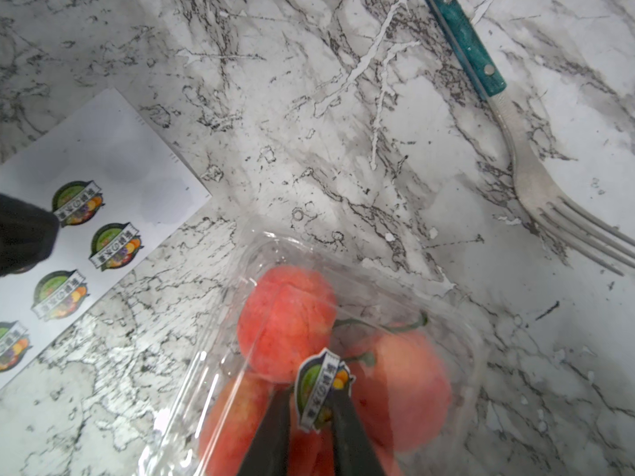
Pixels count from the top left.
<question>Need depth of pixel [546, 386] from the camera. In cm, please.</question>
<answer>Somewhere near 15.4 centimetres.</answer>
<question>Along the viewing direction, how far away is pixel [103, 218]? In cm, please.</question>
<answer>Estimated at 14.2 centimetres.</answer>
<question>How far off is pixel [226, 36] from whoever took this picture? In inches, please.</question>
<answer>Approximately 6.5 inches.</answer>
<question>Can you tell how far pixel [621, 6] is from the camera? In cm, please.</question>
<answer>Its depth is about 20.2 centimetres.</answer>
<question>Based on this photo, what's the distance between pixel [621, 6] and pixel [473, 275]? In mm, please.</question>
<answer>About 204 millimetres.</answer>
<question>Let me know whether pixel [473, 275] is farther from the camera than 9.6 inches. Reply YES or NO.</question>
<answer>NO</answer>
